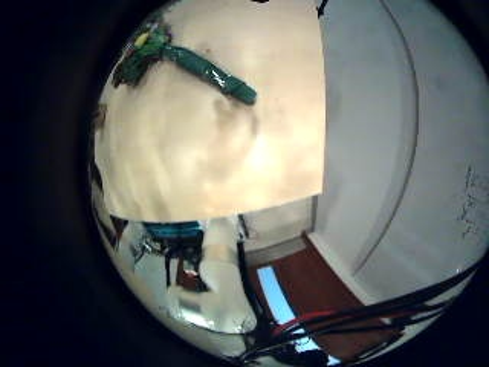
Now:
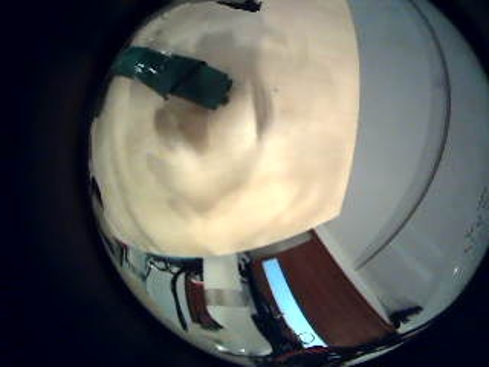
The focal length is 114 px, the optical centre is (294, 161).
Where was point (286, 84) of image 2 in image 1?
[280, 98]
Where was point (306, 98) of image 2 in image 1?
[290, 105]
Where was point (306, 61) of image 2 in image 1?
[291, 86]
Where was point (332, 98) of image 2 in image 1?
[305, 105]
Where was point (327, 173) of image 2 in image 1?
[306, 151]
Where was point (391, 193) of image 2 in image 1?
[376, 190]
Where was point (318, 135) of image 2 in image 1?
[298, 125]
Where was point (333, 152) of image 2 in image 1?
[309, 137]
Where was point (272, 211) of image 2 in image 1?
[269, 173]
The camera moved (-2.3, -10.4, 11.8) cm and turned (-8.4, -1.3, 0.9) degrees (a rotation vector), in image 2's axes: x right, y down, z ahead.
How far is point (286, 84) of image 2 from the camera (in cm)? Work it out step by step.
Same point in image 1: (280, 98)
Lens distortion: too large to triangulate
Depth ≈ 12.7 cm
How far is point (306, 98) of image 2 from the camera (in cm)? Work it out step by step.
Same point in image 1: (290, 105)
Lens distortion: too large to triangulate
Depth ≈ 14.4 cm
